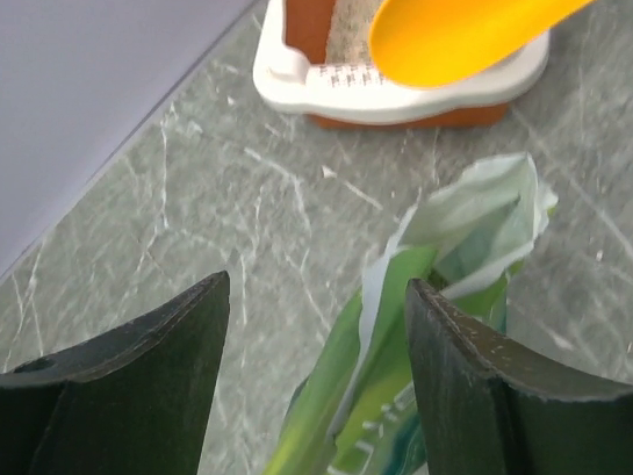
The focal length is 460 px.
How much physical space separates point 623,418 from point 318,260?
0.462 meters

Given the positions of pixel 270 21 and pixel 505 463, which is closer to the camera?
pixel 505 463

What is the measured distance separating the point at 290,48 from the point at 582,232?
33.5 centimetres

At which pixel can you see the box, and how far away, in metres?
(349,80), 0.434 metres

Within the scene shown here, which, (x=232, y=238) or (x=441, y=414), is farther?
(x=232, y=238)

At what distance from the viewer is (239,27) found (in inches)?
27.23

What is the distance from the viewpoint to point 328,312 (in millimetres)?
477

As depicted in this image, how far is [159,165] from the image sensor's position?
636 millimetres

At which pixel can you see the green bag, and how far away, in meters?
[365, 403], 0.211 meters

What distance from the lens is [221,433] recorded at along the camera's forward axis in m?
0.473

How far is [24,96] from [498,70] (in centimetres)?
54.9

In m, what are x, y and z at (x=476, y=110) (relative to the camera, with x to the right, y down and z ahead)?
(0.163, -0.128, 0.452)

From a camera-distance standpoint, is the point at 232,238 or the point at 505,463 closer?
the point at 505,463

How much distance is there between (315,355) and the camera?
46.5cm

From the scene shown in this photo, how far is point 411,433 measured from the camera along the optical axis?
0.277m

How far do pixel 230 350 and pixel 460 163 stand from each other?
32.2 cm

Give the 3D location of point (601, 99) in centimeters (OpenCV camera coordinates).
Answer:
(29.6, -14.4, 45.4)

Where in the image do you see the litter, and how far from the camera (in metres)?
(354, 8), 0.586 metres

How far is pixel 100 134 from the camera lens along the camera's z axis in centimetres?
66.1

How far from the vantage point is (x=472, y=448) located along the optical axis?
0.077 meters
